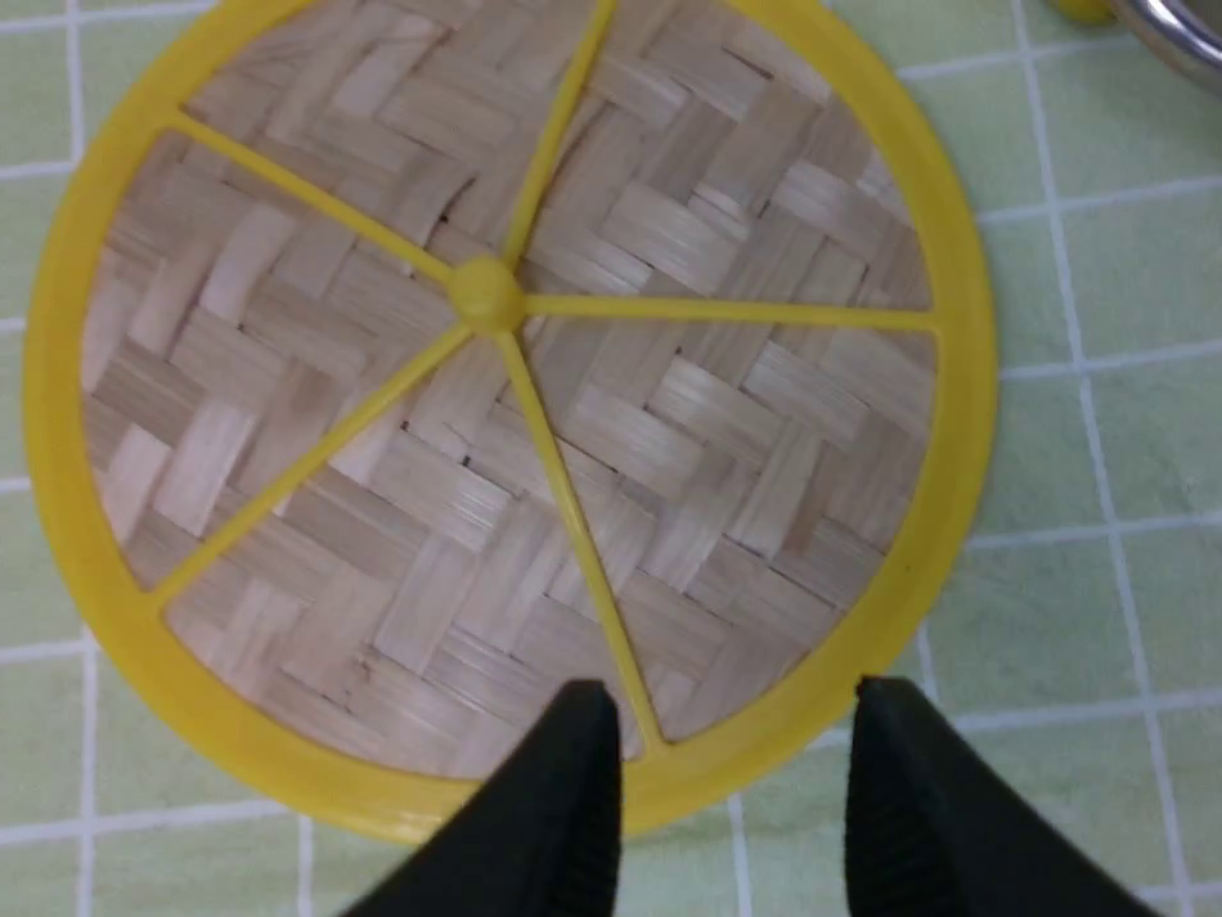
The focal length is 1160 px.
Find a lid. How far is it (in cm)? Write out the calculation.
Position in the image: (492, 425)
Edges: (25, 420), (996, 420)
Apparent size = 996 - 25 = 971 px
Actual size ≈ 21.1 cm
Depth = focal length · actual size / apparent size = 1160 · 21.1 / 971 = 25.2 cm
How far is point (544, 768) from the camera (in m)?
0.094
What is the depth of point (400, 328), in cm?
24.2
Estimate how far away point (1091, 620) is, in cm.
25.8
